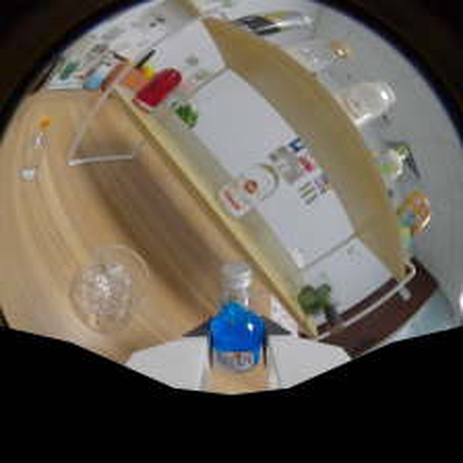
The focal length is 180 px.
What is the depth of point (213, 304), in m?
0.339
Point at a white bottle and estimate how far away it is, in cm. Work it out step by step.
Position in the image: (257, 182)
Edge pixels: (224, 207), (273, 172)
Apparent span = sqrt((273 - 224)**2 + (207 - 172)**2) = 60 px
True span ~ 6.3 cm
Depth = focal length * true span / apparent span = 180 * 6.3 / 60 = 18.9 cm
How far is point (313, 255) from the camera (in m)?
2.121
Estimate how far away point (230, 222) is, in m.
0.191
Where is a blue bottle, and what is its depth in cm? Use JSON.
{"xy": [236, 331], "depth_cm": 9.3}
